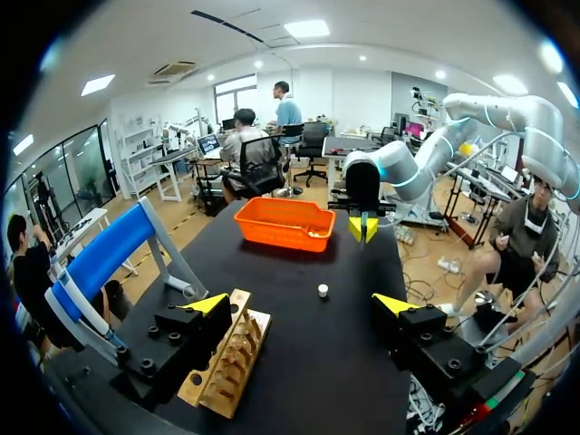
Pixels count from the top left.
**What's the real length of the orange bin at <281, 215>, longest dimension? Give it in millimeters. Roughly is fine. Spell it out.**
Three hundred seventeen millimetres

